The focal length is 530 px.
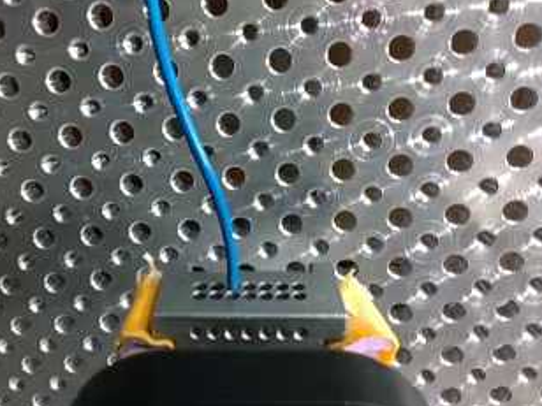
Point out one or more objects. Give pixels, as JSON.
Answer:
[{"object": "dark grey connector", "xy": [250, 303]}]

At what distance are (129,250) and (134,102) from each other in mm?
59

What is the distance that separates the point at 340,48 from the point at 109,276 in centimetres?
12.9

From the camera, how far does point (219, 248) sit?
0.694 feet

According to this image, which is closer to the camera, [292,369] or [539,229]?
[292,369]

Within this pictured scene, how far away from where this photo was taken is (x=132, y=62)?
0.611 ft

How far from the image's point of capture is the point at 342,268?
21.5 cm

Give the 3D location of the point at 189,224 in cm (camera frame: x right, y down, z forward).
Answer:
(-3.3, 0.8, 21.0)

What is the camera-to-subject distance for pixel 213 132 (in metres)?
0.193

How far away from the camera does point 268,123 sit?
0.191m

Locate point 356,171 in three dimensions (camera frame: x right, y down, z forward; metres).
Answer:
(0.031, -0.011, 0.195)

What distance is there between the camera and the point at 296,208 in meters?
0.201

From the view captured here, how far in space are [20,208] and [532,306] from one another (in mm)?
204

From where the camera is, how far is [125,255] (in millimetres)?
214

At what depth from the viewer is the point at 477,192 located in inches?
7.71

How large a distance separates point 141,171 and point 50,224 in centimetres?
4.5

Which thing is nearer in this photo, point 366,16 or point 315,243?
point 366,16

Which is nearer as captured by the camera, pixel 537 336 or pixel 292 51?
pixel 292 51
